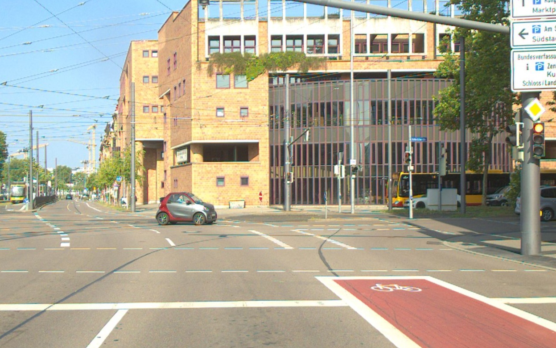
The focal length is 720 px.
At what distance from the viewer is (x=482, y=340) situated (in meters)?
7.54

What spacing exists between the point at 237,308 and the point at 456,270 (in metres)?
6.64

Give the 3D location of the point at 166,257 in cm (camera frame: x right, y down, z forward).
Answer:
(-261, 185, 1663)

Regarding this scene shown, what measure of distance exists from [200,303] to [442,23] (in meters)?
11.4

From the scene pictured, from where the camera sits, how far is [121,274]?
13129 mm

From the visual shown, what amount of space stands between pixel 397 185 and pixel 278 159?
18002mm

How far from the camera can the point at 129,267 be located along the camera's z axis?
47.0 ft

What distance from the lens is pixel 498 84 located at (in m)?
37.4

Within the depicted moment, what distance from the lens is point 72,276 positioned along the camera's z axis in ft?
41.7

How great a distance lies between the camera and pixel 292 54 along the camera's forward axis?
7259cm

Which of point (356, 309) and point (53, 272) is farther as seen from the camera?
point (53, 272)

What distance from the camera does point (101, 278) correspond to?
480 inches

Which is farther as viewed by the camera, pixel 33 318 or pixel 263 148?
pixel 263 148

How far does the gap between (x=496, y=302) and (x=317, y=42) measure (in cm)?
6781

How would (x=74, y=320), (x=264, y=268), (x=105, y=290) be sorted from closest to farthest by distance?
(x=74, y=320)
(x=105, y=290)
(x=264, y=268)

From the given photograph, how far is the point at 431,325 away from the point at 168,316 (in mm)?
3115

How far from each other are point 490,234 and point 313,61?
157 feet

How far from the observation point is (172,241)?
22.0m

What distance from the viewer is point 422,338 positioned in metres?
7.63

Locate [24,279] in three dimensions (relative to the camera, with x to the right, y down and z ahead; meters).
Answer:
(-4.32, 1.72, 12.04)

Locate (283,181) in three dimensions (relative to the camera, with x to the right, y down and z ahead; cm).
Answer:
(52, 71, 7518)

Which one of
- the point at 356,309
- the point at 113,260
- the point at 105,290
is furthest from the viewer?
the point at 113,260

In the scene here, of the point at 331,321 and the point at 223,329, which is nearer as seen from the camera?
the point at 223,329
